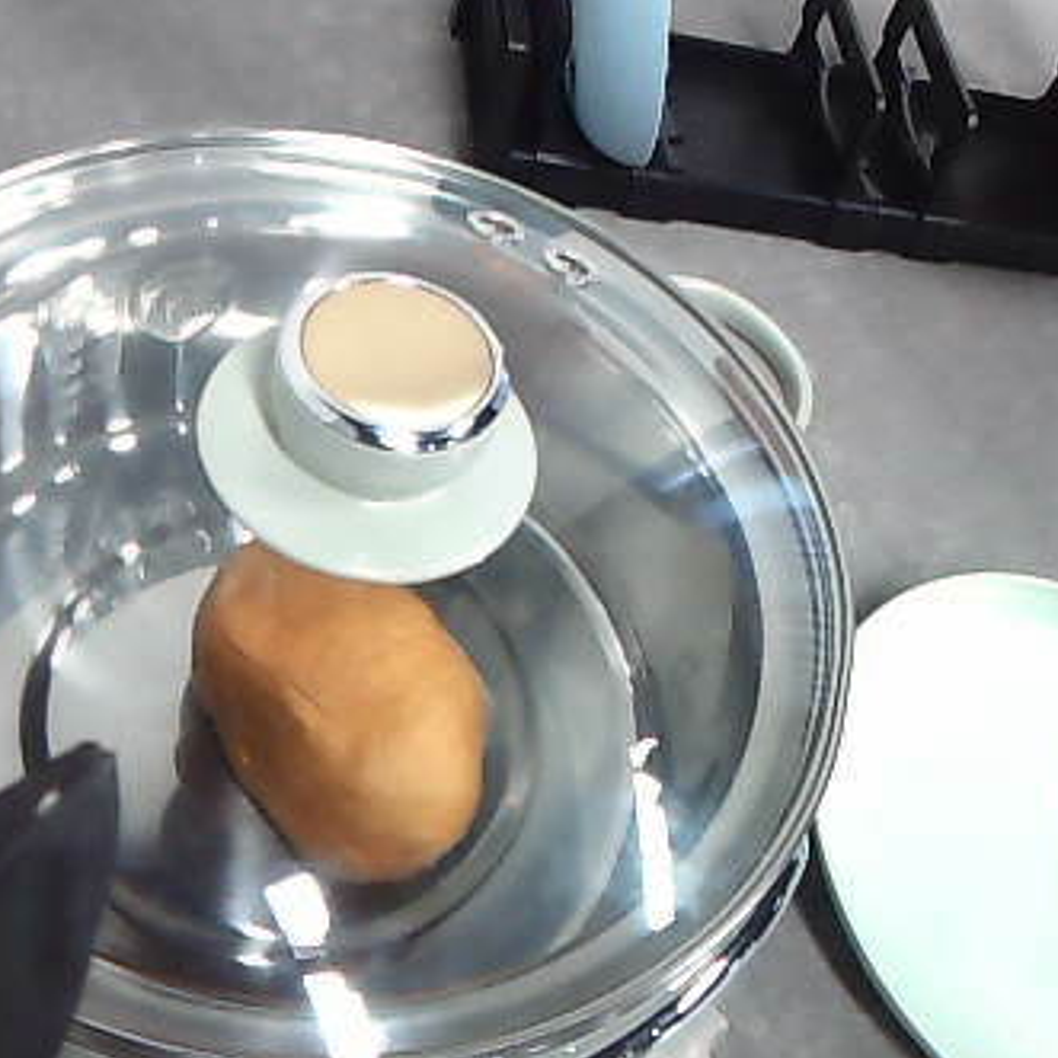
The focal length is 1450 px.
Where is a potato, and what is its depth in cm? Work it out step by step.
Position in the image: (343, 698)
Edge pixels: (233, 558), (450, 847)
Size in pixels = sqrt((450 - 233)**2 + (847 - 558)**2) = 361 px
Physical size ~ 8.9 cm
Depth = focal length * physical size / size in pixels = 1450 * 8.9 / 361 = 35.7 cm
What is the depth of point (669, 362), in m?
0.399
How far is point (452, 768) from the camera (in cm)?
35.1
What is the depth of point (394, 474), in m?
0.283
